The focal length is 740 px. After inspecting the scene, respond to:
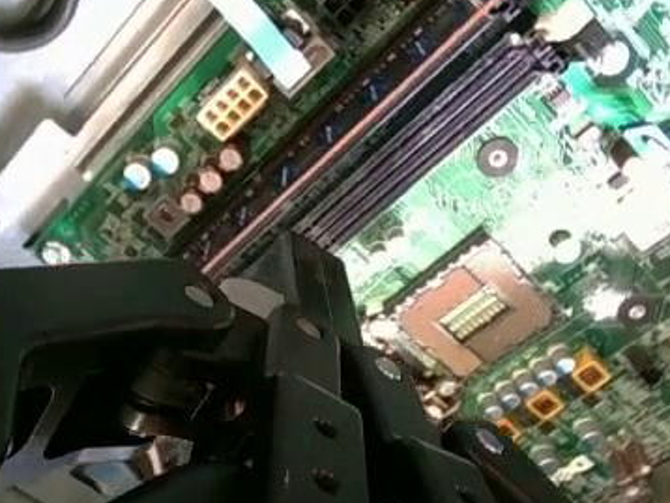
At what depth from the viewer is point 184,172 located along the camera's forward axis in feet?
0.717

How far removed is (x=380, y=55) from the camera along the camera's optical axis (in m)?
0.200

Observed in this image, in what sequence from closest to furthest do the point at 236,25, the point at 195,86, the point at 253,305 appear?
the point at 253,305
the point at 236,25
the point at 195,86

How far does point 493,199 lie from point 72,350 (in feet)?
0.533

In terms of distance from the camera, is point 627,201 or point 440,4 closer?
point 440,4

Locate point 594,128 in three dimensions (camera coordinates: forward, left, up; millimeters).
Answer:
(217, -72, 34)

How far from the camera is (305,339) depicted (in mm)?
120

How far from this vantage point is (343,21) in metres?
0.191

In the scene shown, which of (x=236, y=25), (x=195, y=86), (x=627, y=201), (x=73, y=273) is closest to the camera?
(x=73, y=273)

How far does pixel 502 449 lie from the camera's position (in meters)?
0.118

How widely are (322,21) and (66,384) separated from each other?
0.135m

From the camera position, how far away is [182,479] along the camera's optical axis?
8.0cm

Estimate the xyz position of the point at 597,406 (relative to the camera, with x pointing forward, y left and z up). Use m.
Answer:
(0.270, -0.094, -0.056)

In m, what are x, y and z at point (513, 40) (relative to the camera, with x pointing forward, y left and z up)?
(0.199, -0.046, 0.054)

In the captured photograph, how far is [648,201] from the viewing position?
231 millimetres

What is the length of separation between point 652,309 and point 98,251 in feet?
0.594

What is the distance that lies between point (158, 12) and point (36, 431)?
153mm

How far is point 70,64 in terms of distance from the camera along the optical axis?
0.218 meters

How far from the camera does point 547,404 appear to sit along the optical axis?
0.861ft

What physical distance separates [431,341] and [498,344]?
2.3 cm

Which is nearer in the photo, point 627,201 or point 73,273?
point 73,273

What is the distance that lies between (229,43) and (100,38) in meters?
0.042

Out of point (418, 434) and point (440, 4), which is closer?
point (418, 434)
